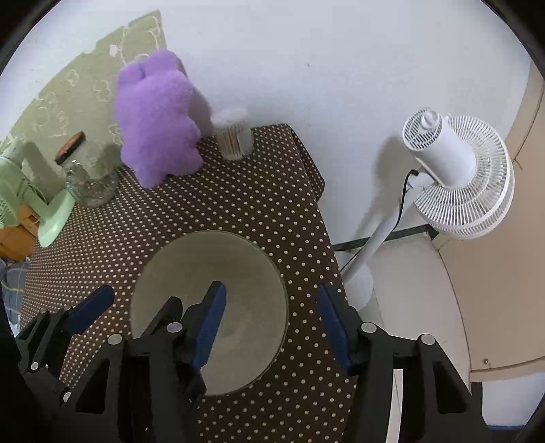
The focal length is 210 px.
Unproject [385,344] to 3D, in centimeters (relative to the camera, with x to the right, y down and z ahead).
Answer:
(4.3, 4.1, 6.1)

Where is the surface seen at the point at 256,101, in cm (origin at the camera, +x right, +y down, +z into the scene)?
(-2.5, -23.9, 32.8)

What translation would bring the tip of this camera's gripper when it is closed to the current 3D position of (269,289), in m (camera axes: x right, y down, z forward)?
(-0.002, 0.002, 0.011)

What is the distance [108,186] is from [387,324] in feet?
3.540

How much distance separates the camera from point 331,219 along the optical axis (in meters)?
0.712

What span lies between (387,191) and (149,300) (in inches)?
27.70

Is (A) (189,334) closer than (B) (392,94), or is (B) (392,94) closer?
(A) (189,334)

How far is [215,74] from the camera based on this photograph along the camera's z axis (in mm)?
270

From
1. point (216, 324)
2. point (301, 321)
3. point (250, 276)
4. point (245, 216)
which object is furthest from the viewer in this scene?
point (245, 216)

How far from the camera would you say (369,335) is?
68 millimetres

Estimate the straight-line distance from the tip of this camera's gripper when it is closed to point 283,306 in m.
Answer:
0.013

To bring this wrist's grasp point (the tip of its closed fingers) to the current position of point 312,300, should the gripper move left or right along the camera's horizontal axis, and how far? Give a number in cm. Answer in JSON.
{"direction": "right", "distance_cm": 4.0}

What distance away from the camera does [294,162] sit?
0.300 metres

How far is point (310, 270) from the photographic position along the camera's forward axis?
0.213 metres

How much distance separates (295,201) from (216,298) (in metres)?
0.185

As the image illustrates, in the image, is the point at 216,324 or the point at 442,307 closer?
the point at 216,324

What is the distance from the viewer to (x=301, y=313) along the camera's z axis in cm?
19.2

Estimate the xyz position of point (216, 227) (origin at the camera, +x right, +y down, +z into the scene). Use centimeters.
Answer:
(-6.6, -0.6, 25.0)

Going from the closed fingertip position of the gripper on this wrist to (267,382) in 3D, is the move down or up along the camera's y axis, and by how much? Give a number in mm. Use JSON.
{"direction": "down", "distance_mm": 101}

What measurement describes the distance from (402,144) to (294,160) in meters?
0.368

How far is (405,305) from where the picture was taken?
0.808 meters

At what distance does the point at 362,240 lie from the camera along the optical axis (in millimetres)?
896

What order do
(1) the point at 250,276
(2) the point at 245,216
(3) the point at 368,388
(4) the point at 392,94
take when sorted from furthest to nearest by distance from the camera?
(4) the point at 392,94
(2) the point at 245,216
(1) the point at 250,276
(3) the point at 368,388

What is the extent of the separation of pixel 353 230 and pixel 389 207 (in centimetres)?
17.6

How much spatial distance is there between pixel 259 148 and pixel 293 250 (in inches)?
7.55

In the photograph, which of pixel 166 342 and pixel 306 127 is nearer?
pixel 166 342

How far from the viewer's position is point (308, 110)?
35.8 cm
